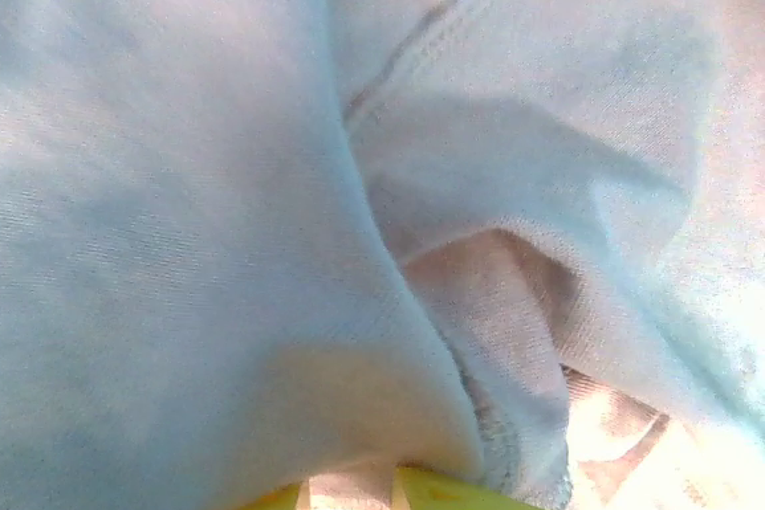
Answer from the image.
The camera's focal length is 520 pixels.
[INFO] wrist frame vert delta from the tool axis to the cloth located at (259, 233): up 4.5 centimetres
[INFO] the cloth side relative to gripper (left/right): left
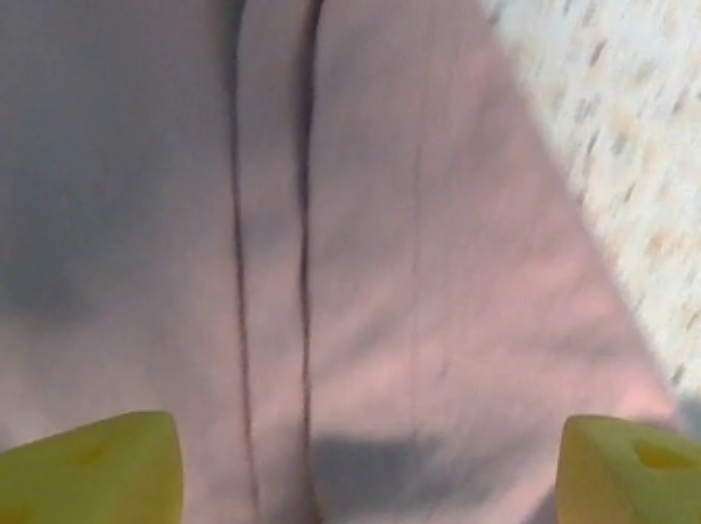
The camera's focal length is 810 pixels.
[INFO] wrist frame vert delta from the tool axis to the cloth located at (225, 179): up 1.0 centimetres
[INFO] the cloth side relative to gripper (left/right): left
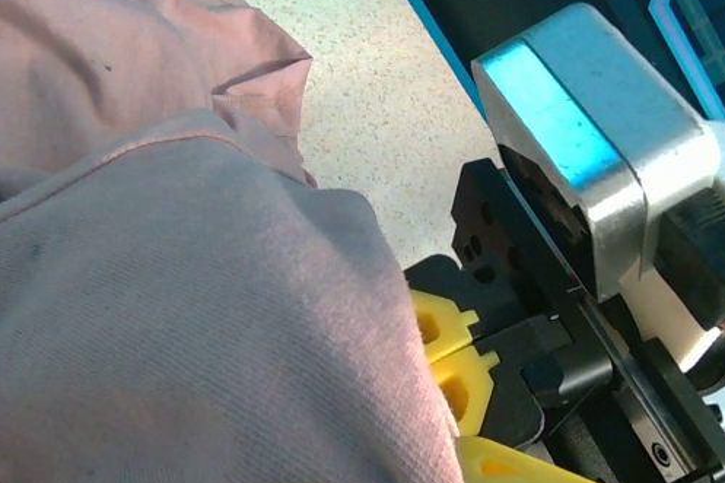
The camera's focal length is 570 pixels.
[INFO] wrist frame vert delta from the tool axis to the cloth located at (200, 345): up 2.7 centimetres
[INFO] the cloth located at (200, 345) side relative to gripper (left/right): left
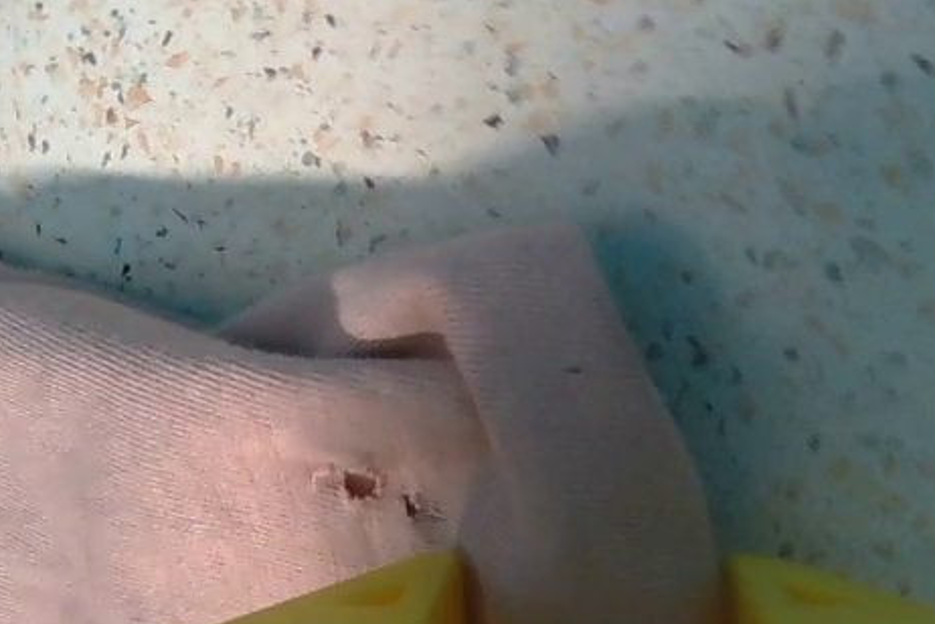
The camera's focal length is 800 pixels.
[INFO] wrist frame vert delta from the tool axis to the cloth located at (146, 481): up 0.5 centimetres
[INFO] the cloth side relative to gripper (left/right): left
